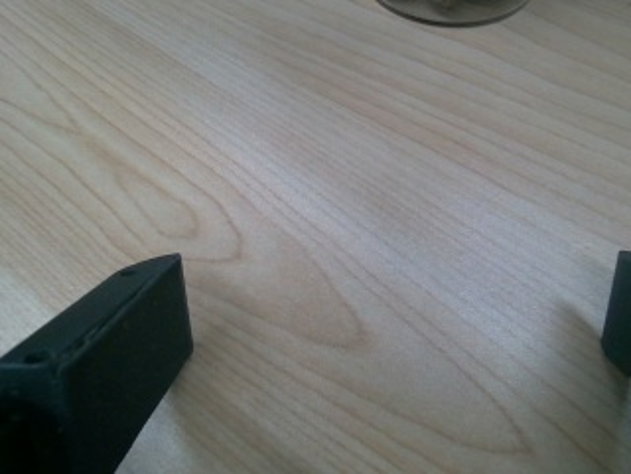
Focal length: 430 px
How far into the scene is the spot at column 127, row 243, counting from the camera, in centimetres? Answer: 13.6 cm.
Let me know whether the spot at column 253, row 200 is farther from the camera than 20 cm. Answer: No.
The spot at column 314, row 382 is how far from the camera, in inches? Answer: 4.5 in.
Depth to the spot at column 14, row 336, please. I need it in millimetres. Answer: 127 mm.
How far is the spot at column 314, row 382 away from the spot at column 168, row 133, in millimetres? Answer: 99 mm.
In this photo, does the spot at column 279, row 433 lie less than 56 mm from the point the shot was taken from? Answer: No.
